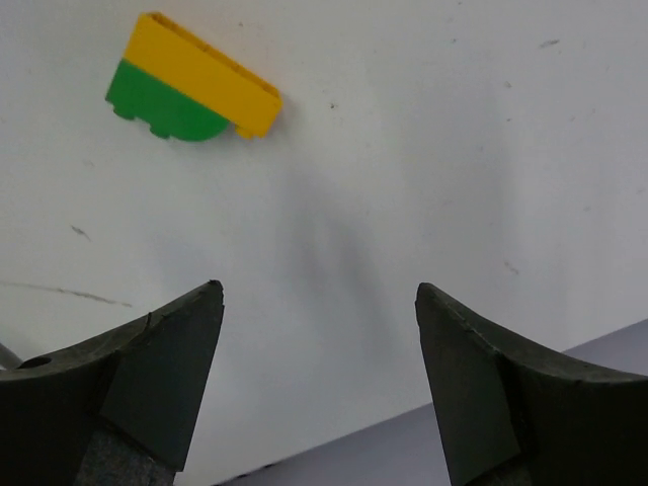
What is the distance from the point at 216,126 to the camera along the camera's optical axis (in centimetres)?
17.7

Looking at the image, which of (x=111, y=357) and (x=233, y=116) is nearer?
(x=111, y=357)

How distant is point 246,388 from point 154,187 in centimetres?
17.5

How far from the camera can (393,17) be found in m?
0.194

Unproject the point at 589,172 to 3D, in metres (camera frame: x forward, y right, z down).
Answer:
(0.262, 0.171, -0.046)

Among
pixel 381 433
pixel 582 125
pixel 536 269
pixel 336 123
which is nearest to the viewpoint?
pixel 336 123

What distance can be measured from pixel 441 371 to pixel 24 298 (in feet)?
0.822

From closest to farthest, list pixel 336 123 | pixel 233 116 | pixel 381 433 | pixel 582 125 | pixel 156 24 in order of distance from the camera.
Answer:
pixel 156 24, pixel 233 116, pixel 336 123, pixel 582 125, pixel 381 433

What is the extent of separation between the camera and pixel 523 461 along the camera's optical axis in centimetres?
6.9

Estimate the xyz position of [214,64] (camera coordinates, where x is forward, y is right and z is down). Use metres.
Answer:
(0.163, -0.049, -0.073)

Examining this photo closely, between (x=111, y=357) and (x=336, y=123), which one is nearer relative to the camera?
(x=111, y=357)

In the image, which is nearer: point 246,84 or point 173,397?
point 173,397

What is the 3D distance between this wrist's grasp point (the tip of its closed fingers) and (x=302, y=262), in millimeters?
111

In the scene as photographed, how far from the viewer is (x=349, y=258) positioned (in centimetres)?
26.4

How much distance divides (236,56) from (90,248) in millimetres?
138

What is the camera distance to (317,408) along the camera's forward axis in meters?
0.339

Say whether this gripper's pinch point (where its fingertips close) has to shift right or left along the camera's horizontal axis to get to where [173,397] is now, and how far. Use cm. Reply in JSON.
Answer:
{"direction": "left", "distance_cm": 3.7}

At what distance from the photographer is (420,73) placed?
0.210 m

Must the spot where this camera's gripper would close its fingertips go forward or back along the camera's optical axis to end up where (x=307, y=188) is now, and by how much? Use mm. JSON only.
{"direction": "forward", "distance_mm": 84}

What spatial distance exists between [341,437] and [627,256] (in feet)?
1.001

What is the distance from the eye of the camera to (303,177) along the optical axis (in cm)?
22.9

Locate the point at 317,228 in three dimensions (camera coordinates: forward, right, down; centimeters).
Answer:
(24.8, -0.9, -0.8)

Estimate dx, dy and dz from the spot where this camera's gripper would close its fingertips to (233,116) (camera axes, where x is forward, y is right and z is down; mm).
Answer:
(26, -38, -73)

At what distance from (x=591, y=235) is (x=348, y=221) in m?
0.186

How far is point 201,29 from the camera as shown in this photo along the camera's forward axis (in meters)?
0.183

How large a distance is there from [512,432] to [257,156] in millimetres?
184

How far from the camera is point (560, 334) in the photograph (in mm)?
344
